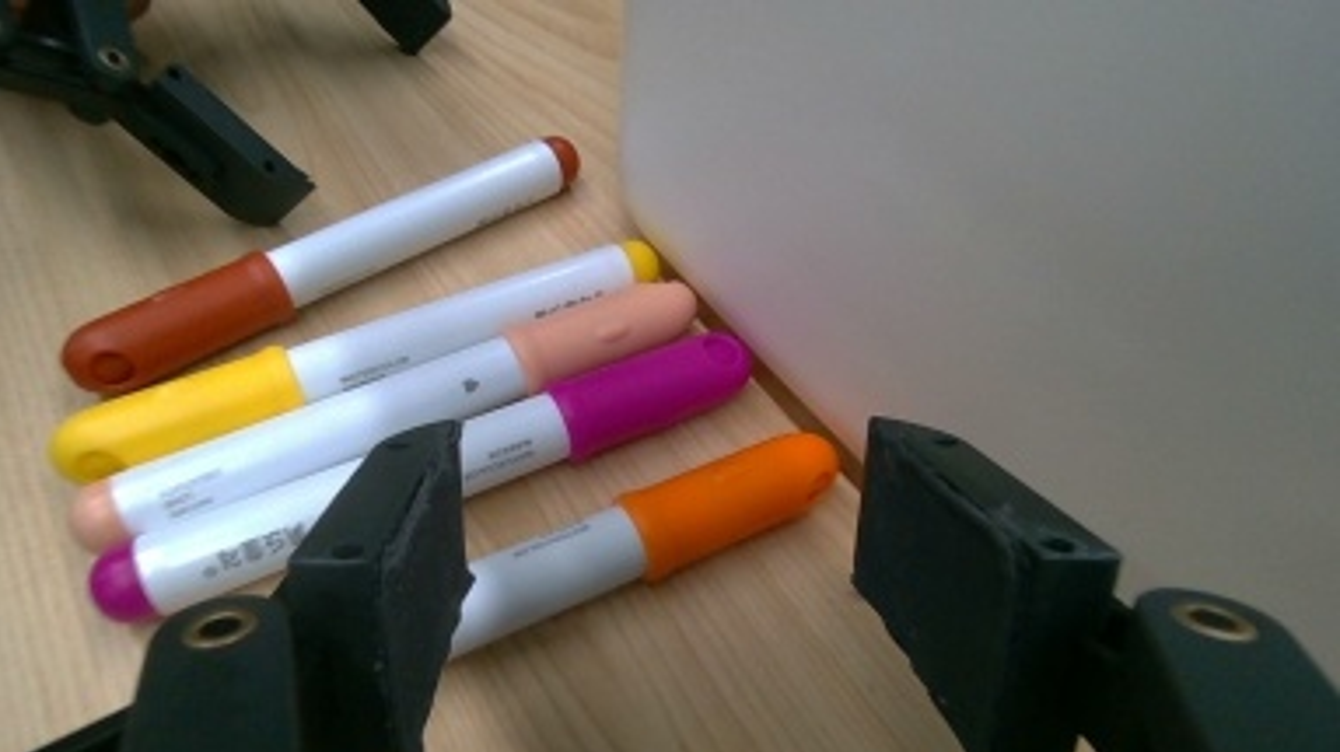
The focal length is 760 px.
In reality, the orange cap seen at (729,498) is 16 mm wide.
